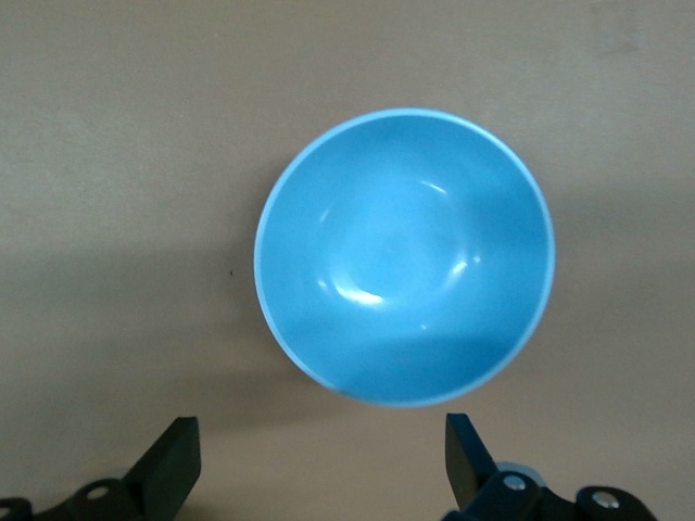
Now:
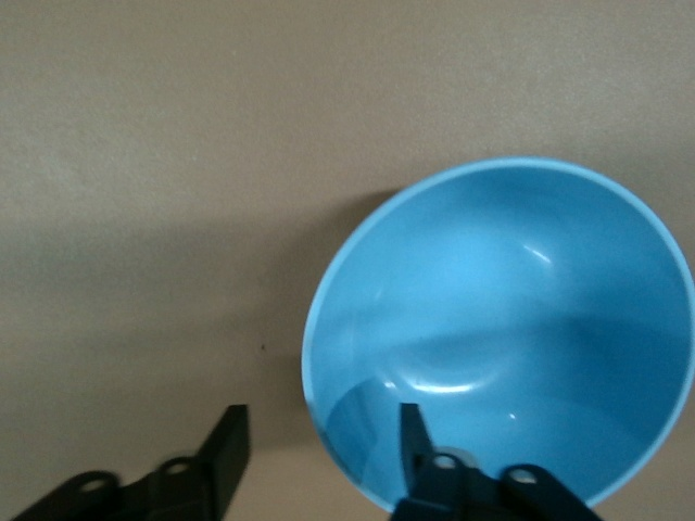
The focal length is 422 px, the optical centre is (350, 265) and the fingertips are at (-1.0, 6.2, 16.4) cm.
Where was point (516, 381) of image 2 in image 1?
[426, 292]
